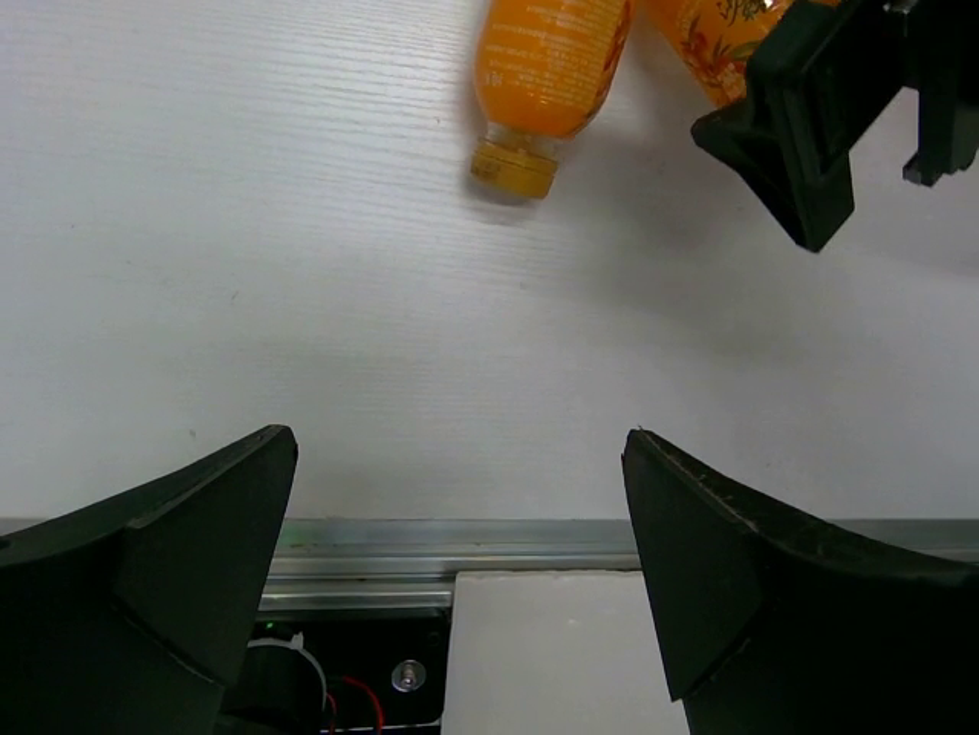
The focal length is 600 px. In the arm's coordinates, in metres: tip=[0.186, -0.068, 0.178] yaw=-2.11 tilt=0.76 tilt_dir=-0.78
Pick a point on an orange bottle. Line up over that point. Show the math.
Orange bottle: at (548, 54)
Spot straight below the gripper: (398, 355)
Offset right in the image ≈ 0.061 m
Offset up in the image ≈ 0.133 m
Image right, in the arm's axes = (cos(yaw), sin(yaw)) = (cos(-2.11), sin(-2.11)) = (-0.513, -0.858)
Image up, in the arm's axes = (-sin(yaw), cos(yaw)) = (0.858, -0.513)
Move = offset right * image right + offset up * image up = 0.061 * (-0.513, -0.858) + 0.133 * (0.858, -0.513) = (0.083, -0.121) m
Target = tip + move = (0.186, -0.068) + (0.083, -0.121) = (0.269, -0.189) m
Distance to move = sqrt(0.083^2 + (-0.121)^2) = 0.147 m
Lined up before moving (within 0.02 m)? 0.147 >= 0.02, so no
